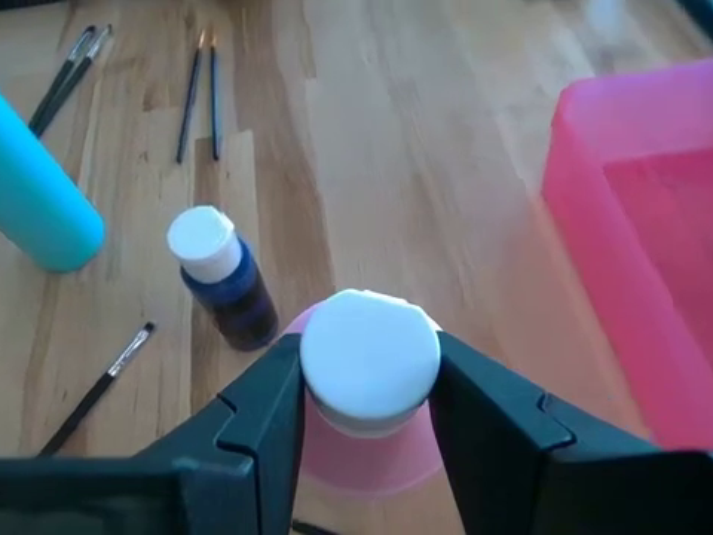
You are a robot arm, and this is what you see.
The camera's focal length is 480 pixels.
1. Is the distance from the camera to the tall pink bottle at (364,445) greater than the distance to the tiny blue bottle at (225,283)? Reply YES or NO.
NO
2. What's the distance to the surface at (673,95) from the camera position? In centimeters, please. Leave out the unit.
29.2
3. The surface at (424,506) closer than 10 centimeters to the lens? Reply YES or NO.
NO
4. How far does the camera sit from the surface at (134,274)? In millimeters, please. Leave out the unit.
301
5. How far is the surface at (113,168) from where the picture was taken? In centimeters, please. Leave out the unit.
34.7
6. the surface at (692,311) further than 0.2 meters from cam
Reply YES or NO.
YES
